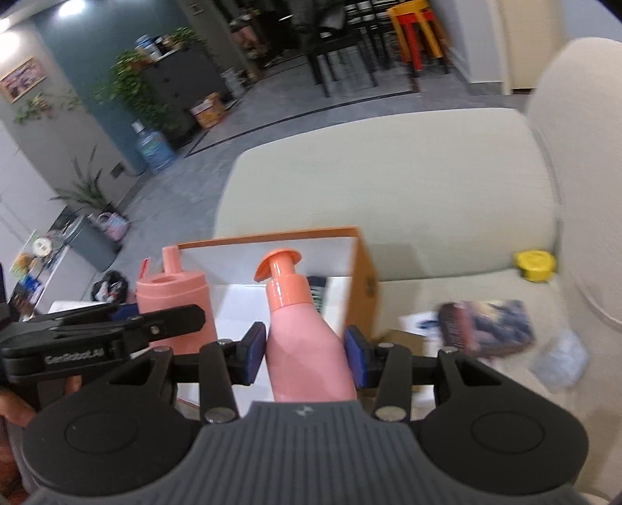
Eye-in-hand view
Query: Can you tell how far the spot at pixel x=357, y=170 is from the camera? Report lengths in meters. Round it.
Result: 0.43 meters
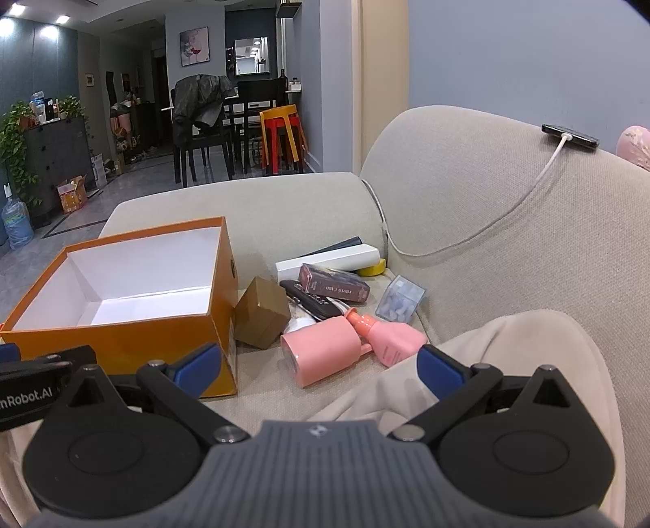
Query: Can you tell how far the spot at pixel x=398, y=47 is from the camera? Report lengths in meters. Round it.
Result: 1.40 meters
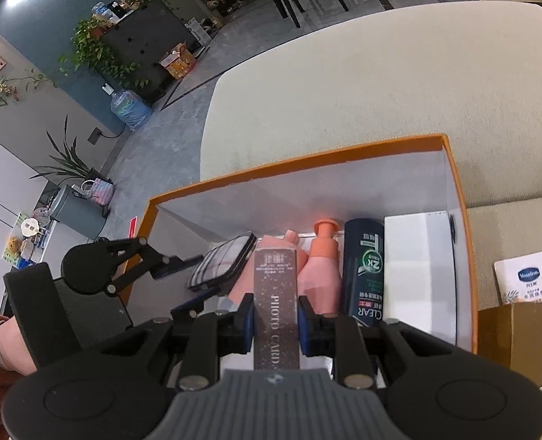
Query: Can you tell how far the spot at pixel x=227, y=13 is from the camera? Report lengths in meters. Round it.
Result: 3.21 meters
